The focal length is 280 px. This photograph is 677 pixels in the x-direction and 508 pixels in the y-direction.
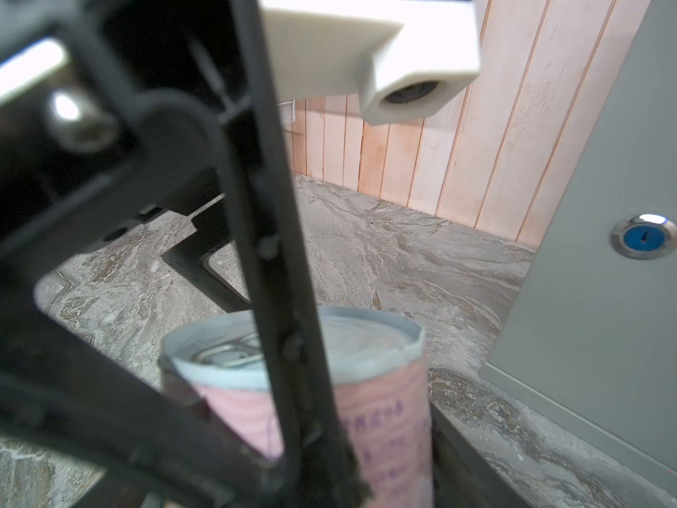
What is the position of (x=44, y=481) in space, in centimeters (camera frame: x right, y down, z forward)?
(-24.7, 18.1, 20.6)

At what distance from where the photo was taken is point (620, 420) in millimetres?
254

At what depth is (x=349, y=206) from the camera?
24.93 inches

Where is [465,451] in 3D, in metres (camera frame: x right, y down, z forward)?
(0.026, 0.040, 0.066)

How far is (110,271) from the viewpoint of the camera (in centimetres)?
42.7

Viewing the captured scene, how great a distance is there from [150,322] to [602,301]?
450mm

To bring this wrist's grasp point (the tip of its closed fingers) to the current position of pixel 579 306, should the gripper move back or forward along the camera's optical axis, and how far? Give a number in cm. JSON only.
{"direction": "forward", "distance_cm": 14.4}

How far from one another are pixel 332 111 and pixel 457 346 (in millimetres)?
583

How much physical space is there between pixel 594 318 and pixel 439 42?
0.771ft

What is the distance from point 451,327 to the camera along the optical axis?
372mm

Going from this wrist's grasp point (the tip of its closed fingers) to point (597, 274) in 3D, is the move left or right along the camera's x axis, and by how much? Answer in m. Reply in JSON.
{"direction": "right", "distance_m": 0.189}

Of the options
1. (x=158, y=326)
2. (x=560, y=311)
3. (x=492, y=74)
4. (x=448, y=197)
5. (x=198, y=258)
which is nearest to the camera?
(x=198, y=258)

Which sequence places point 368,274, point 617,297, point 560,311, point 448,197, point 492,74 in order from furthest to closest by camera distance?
1. point 448,197
2. point 492,74
3. point 368,274
4. point 560,311
5. point 617,297

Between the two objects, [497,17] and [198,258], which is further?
[497,17]

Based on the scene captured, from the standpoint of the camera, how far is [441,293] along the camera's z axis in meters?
0.420

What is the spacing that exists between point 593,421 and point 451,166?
17.06 inches

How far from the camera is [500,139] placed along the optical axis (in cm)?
52.8

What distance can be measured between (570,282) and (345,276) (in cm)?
26.0

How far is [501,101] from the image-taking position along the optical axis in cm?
50.6

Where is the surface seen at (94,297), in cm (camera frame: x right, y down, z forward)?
(-36.8, 6.2, 37.8)

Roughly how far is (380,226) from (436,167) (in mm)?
169

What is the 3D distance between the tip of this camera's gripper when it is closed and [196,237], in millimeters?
89

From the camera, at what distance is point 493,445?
26.7 cm

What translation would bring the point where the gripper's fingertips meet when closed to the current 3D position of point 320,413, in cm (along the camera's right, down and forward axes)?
(1.3, -2.4, -4.7)

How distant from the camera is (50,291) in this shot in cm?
38.4

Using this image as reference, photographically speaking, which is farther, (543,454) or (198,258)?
(543,454)

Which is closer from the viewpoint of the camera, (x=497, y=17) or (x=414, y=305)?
(x=414, y=305)
